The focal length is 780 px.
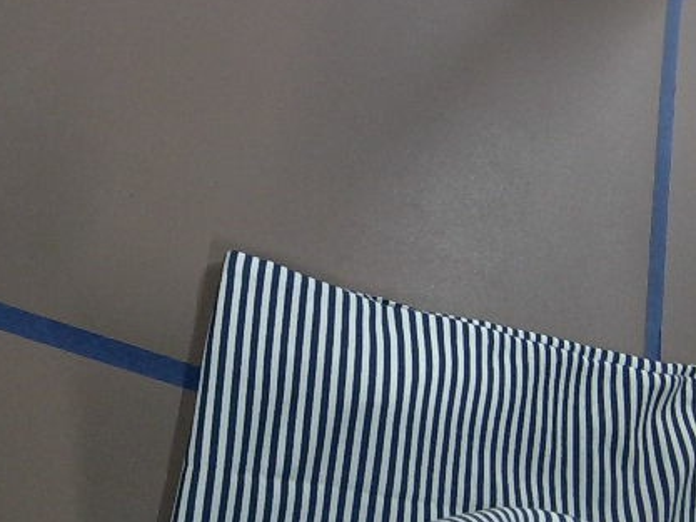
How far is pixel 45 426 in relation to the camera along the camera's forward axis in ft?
0.972

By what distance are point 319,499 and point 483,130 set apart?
203 millimetres

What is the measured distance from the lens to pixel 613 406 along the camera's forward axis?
15.05 inches

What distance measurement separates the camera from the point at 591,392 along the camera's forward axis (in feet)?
1.250

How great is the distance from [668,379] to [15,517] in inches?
11.92

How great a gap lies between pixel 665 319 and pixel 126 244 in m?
0.273

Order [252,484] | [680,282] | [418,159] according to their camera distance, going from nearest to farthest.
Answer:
[252,484] → [418,159] → [680,282]

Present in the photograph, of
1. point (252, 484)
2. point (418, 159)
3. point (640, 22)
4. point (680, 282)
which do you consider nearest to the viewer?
point (252, 484)

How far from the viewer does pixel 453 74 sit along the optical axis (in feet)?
1.350

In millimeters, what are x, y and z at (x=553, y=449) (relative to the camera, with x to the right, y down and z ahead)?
(93, 86, 365)

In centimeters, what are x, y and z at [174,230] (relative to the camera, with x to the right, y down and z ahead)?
(-7.6, -1.3, 33.6)

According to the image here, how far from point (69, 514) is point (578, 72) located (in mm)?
344

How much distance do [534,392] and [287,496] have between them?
0.414ft

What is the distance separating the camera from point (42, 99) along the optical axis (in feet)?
1.088

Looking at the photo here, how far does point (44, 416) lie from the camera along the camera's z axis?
0.297 metres

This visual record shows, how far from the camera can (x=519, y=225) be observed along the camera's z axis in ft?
1.306

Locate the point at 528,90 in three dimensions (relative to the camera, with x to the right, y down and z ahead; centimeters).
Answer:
(9.8, -9.3, 42.6)

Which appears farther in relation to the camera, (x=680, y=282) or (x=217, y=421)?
(x=680, y=282)

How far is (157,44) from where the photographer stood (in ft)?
1.175

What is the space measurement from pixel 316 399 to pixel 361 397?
2.0cm

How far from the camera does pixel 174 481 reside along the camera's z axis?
12.10 inches

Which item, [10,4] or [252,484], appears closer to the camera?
[252,484]
